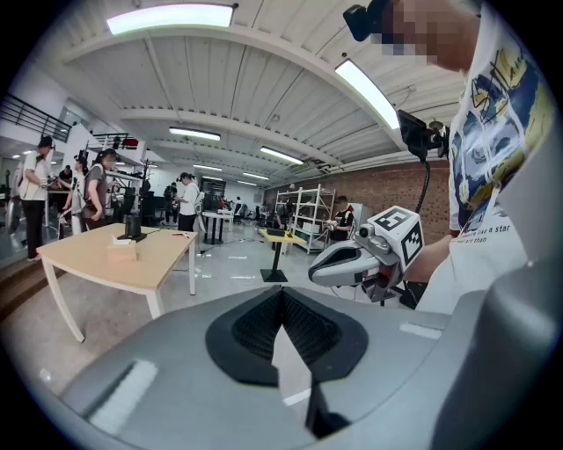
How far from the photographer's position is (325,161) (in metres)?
3.314

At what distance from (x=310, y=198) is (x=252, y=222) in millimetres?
2708

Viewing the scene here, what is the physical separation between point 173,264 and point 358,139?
3467 millimetres

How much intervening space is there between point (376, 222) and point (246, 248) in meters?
3.369

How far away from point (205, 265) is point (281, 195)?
410.8 cm

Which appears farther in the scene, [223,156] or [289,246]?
[223,156]

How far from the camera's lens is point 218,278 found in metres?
1.799

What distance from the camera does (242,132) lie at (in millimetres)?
2459

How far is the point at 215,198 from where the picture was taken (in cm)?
486.8

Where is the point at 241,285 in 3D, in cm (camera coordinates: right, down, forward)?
(-55.8, 87.8, 174.6)

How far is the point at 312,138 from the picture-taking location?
2.719 m

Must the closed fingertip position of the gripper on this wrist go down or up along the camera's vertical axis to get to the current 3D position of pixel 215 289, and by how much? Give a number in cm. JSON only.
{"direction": "down", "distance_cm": 80.8}

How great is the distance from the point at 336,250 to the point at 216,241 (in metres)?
3.722

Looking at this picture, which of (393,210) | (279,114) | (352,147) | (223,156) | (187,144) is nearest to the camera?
(393,210)

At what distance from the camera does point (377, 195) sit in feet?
8.403

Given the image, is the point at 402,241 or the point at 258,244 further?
the point at 258,244

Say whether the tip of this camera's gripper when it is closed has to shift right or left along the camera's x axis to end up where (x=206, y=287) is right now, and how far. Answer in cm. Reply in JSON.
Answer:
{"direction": "left", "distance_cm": 98.0}

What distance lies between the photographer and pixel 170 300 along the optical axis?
1092mm

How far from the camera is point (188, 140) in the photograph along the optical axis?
104.30 inches

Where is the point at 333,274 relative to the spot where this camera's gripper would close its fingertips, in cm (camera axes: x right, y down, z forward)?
(6.7, 1.9, 6.4)

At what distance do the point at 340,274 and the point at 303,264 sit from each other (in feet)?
9.366

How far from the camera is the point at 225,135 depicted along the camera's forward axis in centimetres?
303.4

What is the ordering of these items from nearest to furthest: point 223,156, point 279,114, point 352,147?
1. point 279,114
2. point 352,147
3. point 223,156

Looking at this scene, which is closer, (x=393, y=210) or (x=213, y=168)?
(x=393, y=210)

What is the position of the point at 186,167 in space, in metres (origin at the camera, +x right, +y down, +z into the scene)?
(-4.079, -2.451, 4.826)

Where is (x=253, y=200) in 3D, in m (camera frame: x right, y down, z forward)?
(-1.194, -1.011, 5.757)

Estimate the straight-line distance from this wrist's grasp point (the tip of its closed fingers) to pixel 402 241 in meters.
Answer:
0.163
